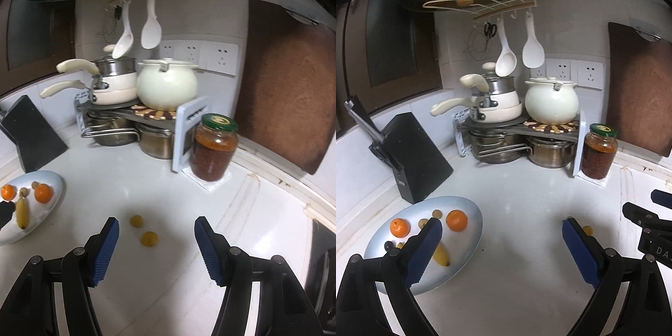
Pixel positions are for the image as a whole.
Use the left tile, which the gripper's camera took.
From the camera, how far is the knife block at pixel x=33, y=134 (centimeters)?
32.2 centimeters
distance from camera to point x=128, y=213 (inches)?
11.6 inches
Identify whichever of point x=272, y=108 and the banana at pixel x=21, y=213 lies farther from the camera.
Point x=272, y=108
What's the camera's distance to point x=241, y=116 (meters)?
0.365 meters
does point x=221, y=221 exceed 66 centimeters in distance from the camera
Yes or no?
No
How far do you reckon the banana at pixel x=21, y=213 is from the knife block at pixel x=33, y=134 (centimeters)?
22.7 centimeters
